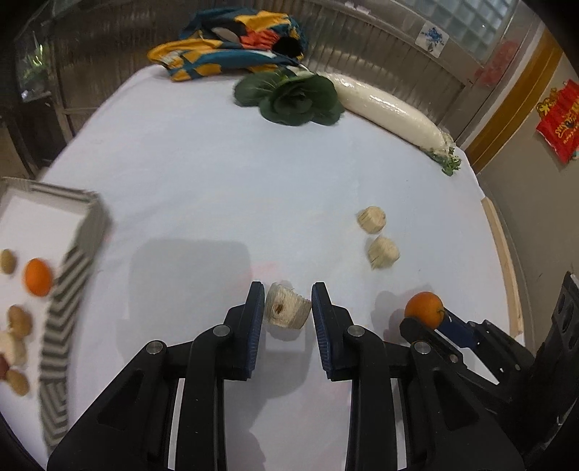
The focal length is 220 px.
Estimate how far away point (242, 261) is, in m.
0.170
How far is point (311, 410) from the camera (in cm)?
12.4
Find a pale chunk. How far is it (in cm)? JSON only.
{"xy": [288, 310], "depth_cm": 12.1}
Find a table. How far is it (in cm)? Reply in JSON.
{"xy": [203, 188], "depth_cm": 19.4}
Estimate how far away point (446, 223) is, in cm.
27.2
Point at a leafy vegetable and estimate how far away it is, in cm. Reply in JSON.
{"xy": [293, 98], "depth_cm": 28.6}
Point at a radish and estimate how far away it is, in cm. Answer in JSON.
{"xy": [387, 107], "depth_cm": 32.3}
